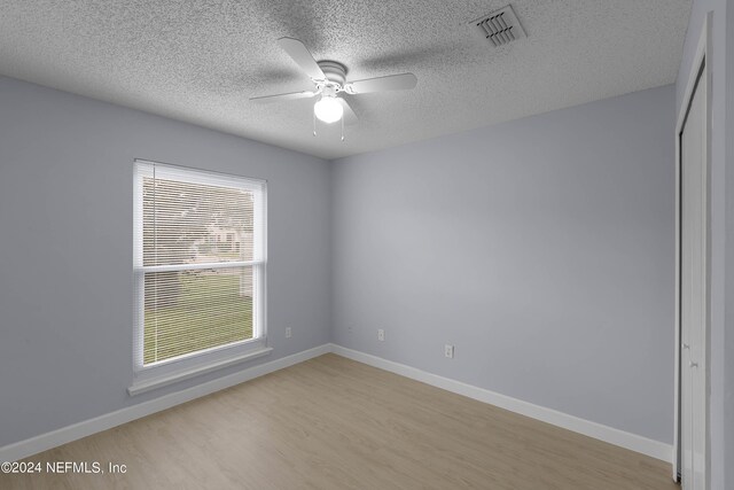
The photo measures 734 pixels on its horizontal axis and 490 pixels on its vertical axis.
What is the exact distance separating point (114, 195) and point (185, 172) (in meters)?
0.63

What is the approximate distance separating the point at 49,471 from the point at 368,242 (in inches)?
127

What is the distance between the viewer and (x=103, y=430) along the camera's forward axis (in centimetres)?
261

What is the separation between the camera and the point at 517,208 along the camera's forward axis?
9.73 ft

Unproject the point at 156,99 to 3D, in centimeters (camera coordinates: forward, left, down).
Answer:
(261, 165, -114)

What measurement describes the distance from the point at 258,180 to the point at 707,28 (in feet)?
11.5

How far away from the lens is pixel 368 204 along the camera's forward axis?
4.12m

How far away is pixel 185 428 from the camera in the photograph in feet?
8.73

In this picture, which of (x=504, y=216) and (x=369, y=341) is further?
(x=369, y=341)

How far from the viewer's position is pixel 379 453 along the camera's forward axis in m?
2.37

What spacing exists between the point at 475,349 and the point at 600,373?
995mm

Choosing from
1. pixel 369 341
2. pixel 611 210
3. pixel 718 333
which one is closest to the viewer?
pixel 718 333

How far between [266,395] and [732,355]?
3296mm

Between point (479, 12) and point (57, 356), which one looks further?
point (57, 356)

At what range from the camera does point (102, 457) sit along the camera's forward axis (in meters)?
2.30

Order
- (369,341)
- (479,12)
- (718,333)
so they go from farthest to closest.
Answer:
(369,341), (479,12), (718,333)

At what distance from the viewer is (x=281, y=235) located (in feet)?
13.0

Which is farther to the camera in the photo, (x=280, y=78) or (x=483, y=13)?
(x=280, y=78)

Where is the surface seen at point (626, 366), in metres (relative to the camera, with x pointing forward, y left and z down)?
(2.45, -1.91, 0.89)

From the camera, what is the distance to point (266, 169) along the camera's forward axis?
3789 millimetres

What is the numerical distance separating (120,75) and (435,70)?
6.86 feet

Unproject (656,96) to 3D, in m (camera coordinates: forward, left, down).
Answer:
(2.35, -2.04, -1.04)

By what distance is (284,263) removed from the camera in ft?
13.1
